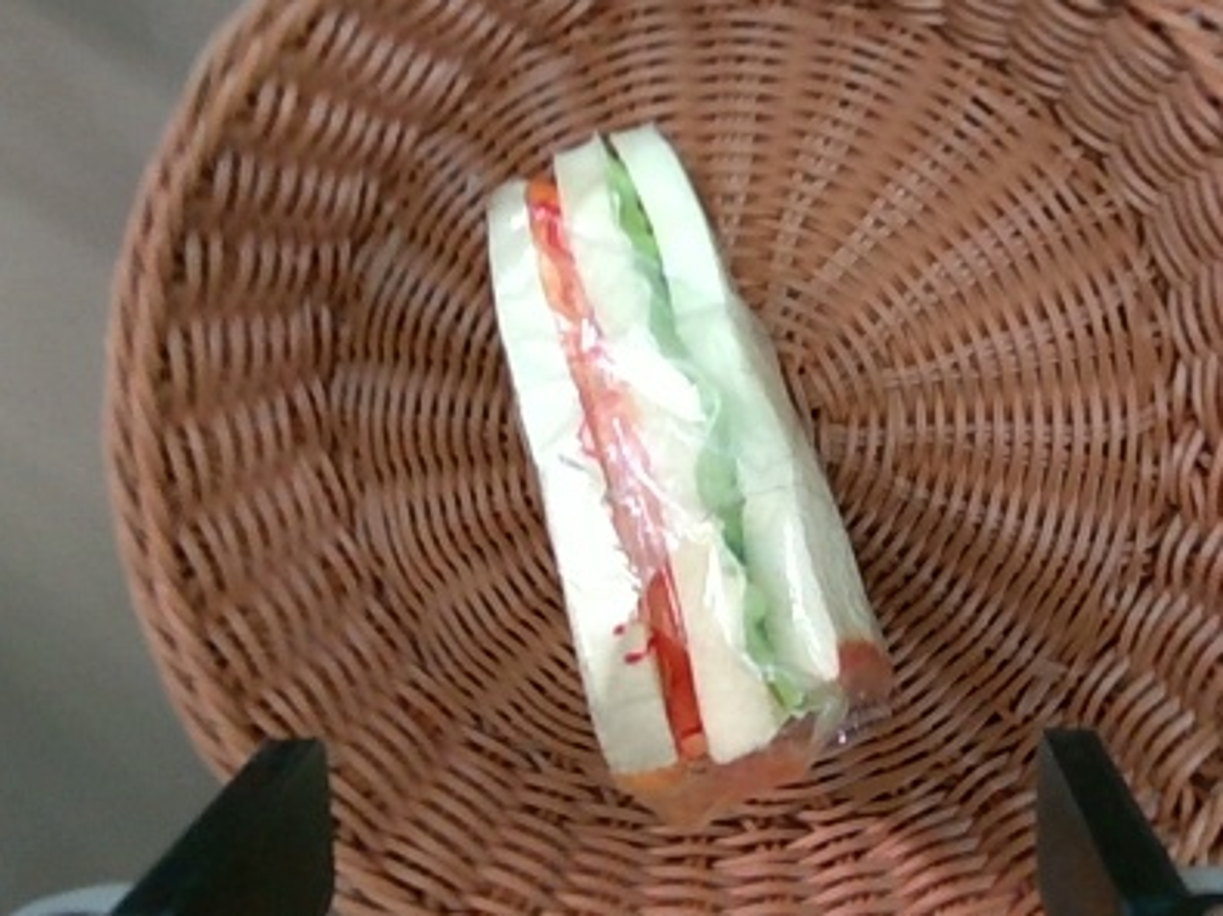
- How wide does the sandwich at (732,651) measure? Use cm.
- around 5.3cm
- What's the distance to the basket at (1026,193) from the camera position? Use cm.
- around 29.9cm
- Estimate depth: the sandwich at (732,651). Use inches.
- around 7.9in
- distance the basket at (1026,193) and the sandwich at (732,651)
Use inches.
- around 5.8in
